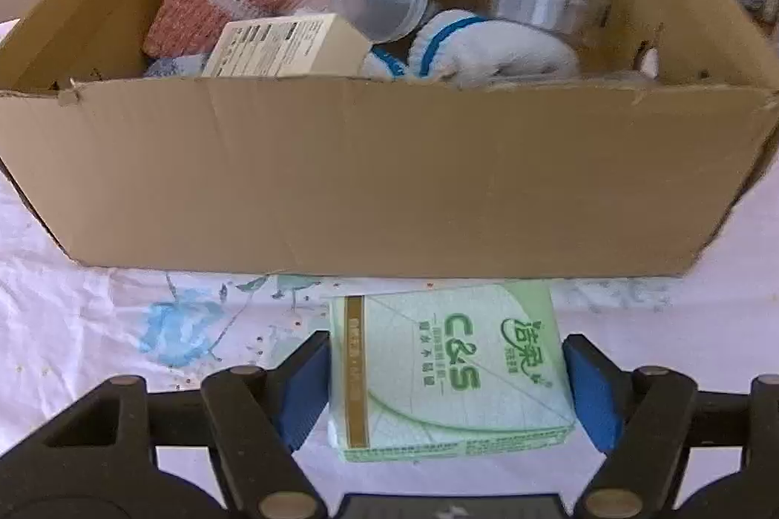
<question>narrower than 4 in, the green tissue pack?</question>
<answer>yes</answer>
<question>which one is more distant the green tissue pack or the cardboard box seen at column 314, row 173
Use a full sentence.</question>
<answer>Measured from the camera, the farther of the green tissue pack and the cardboard box seen at column 314, row 173 is the cardboard box.</answer>
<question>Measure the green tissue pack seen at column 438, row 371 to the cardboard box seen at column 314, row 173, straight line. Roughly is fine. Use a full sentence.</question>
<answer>The distance of the green tissue pack seen at column 438, row 371 from the cardboard box seen at column 314, row 173 is about 3 in.</answer>
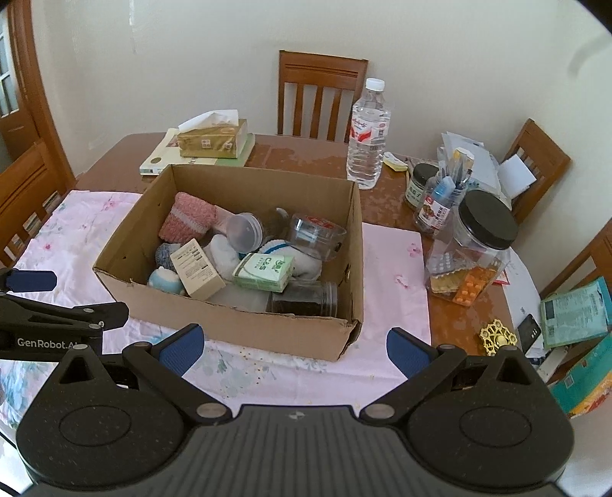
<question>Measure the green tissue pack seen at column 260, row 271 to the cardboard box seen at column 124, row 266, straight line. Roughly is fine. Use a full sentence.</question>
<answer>The distance of the green tissue pack seen at column 260, row 271 from the cardboard box seen at column 124, row 266 is about 7 in.</answer>
